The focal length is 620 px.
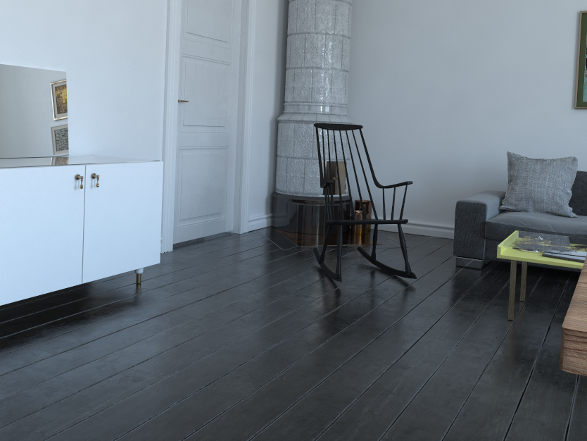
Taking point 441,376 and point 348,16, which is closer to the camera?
point 441,376

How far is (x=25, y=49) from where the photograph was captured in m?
3.40

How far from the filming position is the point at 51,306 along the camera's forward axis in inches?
129

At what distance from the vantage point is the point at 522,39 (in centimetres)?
520

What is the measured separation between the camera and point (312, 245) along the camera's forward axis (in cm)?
513

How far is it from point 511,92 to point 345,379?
12.2ft

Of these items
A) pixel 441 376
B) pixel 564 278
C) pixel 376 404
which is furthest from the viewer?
pixel 564 278

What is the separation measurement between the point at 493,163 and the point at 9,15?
13.2 ft

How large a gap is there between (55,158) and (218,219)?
2.12 m

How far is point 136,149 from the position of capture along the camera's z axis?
428 centimetres

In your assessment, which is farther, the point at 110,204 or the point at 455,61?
the point at 455,61

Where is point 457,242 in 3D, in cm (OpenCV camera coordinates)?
(120, 16, 454)

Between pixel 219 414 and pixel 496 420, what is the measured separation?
95 centimetres

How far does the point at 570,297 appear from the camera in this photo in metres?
3.84

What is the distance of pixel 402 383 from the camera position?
248 cm

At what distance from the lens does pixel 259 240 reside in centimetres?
526

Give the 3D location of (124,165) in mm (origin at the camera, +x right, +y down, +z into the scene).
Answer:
(-930, -301, 3414)

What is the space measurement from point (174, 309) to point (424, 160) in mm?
3226

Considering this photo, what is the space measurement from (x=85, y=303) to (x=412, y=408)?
1862 millimetres

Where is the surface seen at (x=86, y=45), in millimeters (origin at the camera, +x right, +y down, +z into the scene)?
(-1286, -1081, 3767)

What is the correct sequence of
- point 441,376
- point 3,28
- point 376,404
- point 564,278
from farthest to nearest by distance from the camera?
point 564,278, point 3,28, point 441,376, point 376,404

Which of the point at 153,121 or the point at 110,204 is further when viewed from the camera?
the point at 153,121

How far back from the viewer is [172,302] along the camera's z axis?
3.42 meters
